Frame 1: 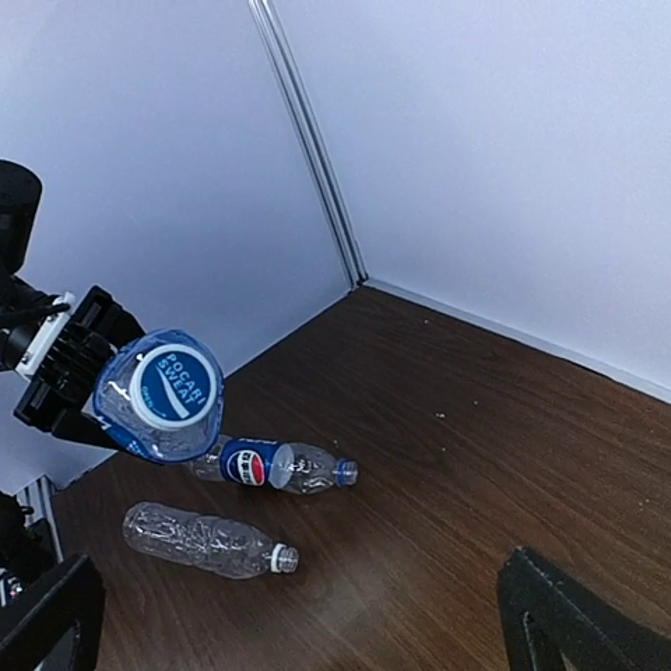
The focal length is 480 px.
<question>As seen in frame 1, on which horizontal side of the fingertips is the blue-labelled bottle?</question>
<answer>left</answer>
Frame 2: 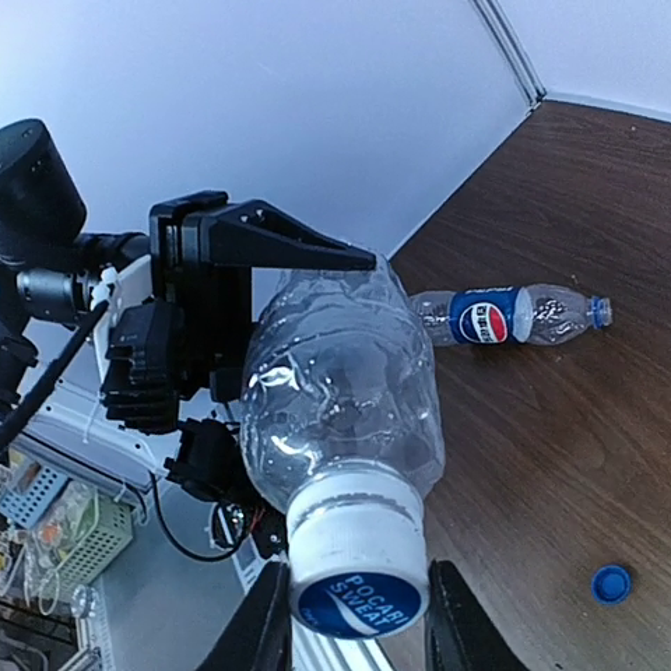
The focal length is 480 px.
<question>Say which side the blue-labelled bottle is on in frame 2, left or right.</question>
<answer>right</answer>
